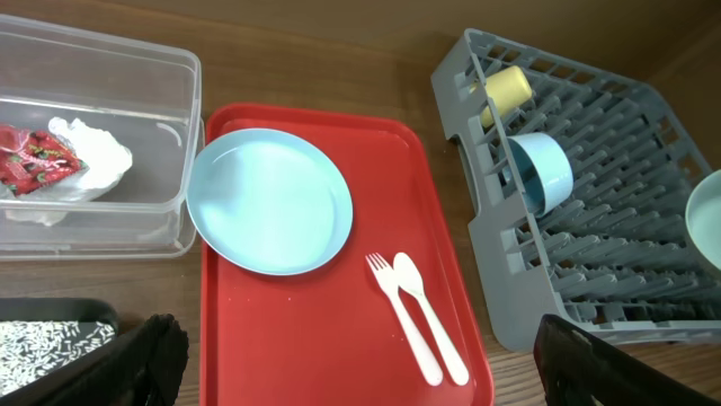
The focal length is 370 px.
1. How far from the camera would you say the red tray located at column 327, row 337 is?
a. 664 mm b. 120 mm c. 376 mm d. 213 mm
c
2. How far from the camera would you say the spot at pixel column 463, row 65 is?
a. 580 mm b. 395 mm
a
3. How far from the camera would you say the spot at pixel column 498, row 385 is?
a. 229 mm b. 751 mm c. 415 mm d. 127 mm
c
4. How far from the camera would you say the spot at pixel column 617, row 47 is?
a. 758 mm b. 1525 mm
a
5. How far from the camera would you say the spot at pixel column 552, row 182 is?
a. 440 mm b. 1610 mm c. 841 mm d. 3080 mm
a
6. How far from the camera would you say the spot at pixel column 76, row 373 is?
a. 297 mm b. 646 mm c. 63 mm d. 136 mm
c
